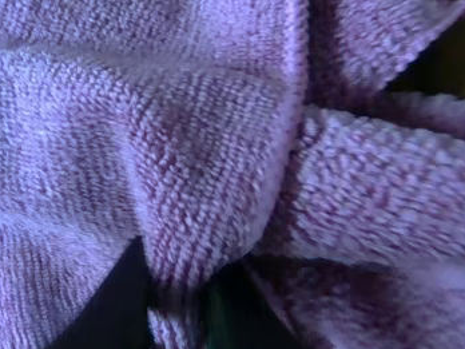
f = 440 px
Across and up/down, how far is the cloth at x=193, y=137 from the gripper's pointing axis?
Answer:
0.1 in right; 1.2 in up.
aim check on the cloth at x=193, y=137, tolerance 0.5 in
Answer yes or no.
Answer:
No.
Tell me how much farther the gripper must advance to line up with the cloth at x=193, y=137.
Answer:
Approximately 0.3 in.
